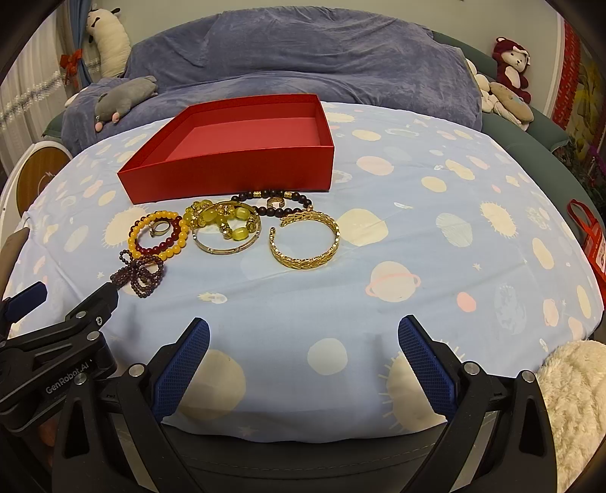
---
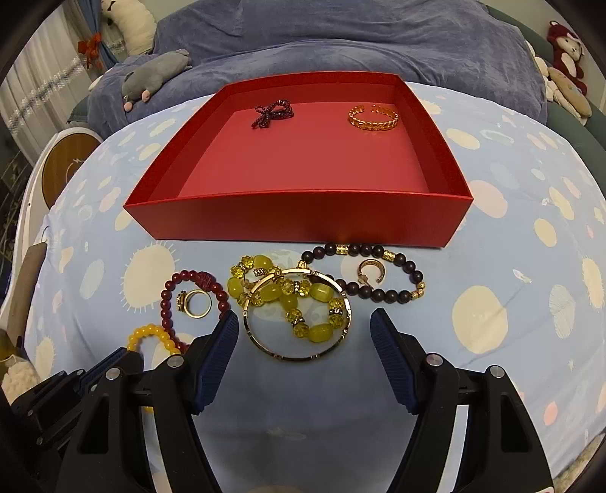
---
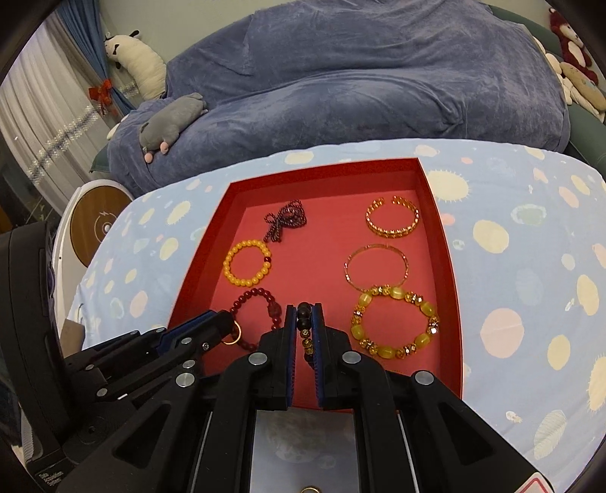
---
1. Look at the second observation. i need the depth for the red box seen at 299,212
From the lens, the red box seen at 299,212 is about 0.132 m away.
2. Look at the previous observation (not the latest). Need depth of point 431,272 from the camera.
The distance between the lens and point 431,272 is 0.138 m.
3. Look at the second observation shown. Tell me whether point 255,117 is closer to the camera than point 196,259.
No.
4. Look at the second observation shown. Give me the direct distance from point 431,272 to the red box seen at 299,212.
The straight-line distance between point 431,272 and the red box seen at 299,212 is 0.094 m.
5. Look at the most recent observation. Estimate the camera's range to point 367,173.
The image puts point 367,173 at a depth of 0.253 m.
